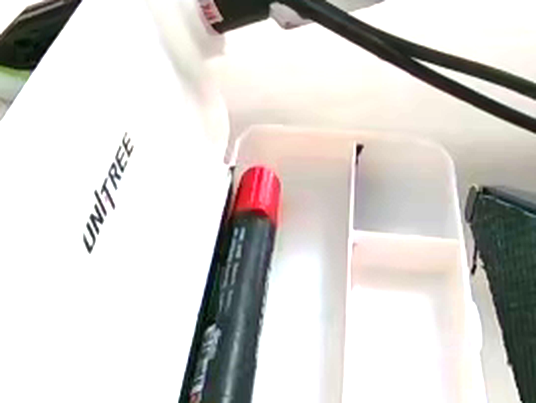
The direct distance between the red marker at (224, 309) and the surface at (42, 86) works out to 8.7 cm.
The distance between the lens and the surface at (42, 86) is 18.6 cm.
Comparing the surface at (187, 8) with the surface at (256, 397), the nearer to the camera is the surface at (256, 397).
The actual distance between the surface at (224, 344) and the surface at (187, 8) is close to 13.0 cm.
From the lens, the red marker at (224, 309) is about 23.2 cm away.
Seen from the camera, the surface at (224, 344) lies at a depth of 22.3 cm.
